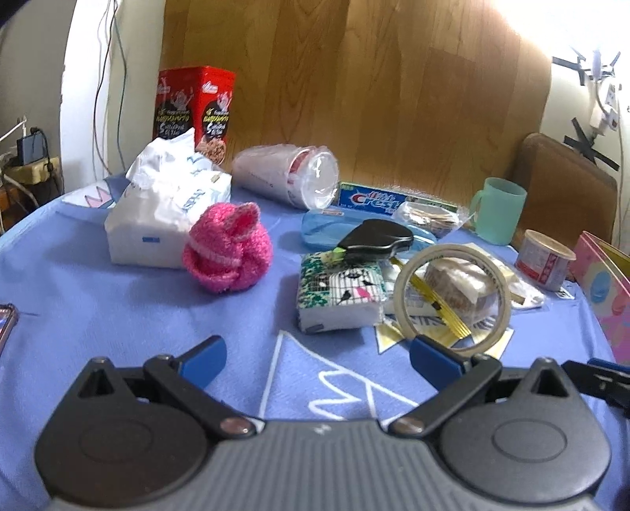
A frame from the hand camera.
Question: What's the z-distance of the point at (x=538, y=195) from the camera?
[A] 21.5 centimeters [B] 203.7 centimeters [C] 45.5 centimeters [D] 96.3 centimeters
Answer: C

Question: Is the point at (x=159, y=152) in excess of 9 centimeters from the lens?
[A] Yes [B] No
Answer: A

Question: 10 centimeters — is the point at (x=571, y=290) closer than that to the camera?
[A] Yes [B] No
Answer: B

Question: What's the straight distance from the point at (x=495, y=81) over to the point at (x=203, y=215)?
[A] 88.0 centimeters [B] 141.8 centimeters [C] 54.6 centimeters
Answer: C

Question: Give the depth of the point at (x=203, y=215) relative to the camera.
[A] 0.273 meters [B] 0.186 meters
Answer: B

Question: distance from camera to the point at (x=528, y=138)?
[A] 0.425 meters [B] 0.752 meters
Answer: A

